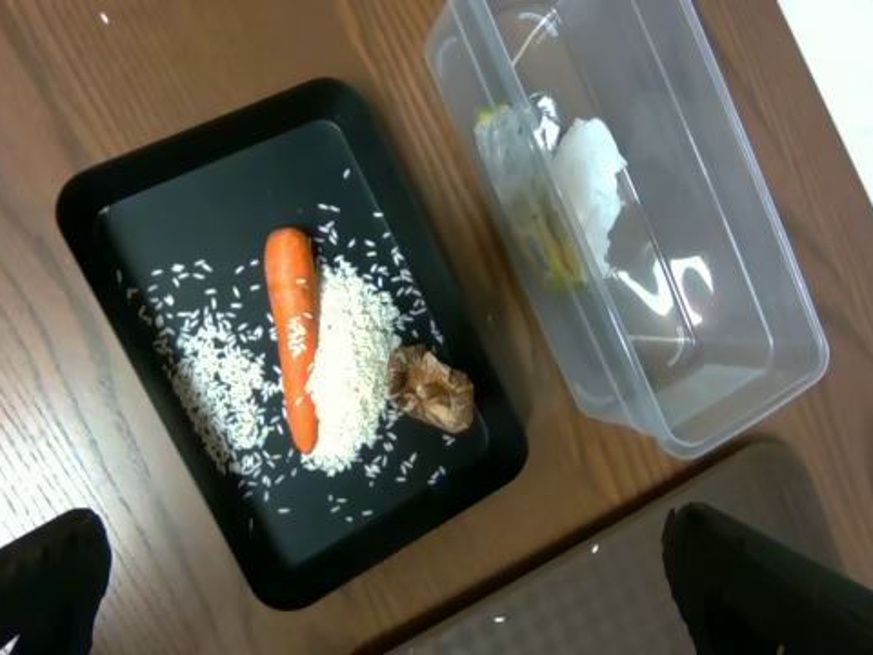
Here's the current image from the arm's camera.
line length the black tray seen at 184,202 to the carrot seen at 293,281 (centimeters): 8.5
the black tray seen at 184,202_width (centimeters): 19.8
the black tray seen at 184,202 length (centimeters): 28.5
